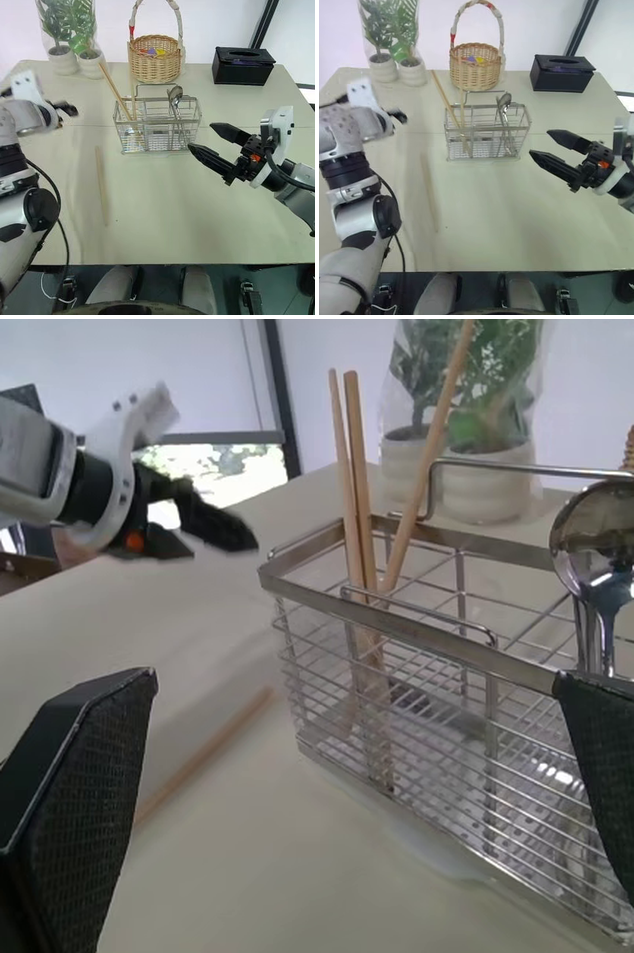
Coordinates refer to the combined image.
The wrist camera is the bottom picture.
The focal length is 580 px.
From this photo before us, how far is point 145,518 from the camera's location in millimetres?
383

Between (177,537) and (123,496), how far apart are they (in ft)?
0.206

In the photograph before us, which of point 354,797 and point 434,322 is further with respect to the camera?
point 434,322

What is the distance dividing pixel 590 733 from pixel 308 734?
0.290 meters

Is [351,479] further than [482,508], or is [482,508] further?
[482,508]

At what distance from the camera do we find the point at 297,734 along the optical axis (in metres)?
0.374

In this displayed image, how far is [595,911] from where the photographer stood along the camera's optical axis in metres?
0.252

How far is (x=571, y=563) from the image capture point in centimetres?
23.7

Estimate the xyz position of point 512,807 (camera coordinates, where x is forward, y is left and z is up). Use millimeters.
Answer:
(254, -83, -73)

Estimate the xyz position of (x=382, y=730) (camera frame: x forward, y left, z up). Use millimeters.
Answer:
(309, -34, -50)

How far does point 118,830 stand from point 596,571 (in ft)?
0.700

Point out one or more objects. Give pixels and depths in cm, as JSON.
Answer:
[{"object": "metal spoon", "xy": [612, 538], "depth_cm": 22.8}]

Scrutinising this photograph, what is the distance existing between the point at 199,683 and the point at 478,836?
257 millimetres

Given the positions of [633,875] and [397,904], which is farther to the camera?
[397,904]

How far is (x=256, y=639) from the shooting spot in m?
0.511

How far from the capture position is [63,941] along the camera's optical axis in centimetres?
6.2

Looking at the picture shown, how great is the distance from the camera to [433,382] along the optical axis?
67.6 cm

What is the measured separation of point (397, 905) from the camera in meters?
0.280
